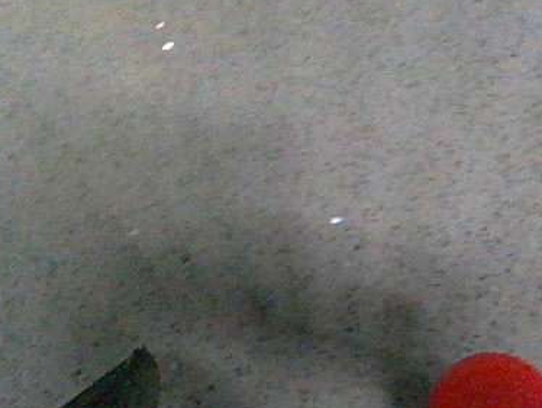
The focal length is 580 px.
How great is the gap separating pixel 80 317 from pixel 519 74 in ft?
0.837

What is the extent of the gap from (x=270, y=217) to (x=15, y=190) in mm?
132

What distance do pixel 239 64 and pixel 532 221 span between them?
0.182m

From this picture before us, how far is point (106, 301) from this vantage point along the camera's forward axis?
0.865 feet

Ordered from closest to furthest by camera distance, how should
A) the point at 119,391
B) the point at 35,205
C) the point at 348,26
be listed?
the point at 119,391 → the point at 35,205 → the point at 348,26

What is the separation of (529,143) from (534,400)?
173 mm

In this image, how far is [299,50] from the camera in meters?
0.340

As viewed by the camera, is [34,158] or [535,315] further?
[34,158]

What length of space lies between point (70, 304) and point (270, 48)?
0.179m

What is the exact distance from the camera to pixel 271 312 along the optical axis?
0.250m

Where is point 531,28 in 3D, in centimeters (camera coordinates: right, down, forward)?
(15.1, -10.2, 32.9)

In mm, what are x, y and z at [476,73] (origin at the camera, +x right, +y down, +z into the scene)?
(113, -72, 314)

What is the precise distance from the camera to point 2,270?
281 mm

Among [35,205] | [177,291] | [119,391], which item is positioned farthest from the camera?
[35,205]

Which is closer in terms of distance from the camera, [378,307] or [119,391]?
[119,391]

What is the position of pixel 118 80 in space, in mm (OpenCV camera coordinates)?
(-85, -69, 344)

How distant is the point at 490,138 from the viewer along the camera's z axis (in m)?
0.287

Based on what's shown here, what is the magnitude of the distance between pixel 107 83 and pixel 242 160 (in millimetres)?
99

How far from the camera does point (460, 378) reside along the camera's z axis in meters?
0.153

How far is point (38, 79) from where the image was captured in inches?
13.87

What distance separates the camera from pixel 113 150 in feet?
1.031

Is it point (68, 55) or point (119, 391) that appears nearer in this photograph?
point (119, 391)

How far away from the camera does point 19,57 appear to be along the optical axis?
365mm
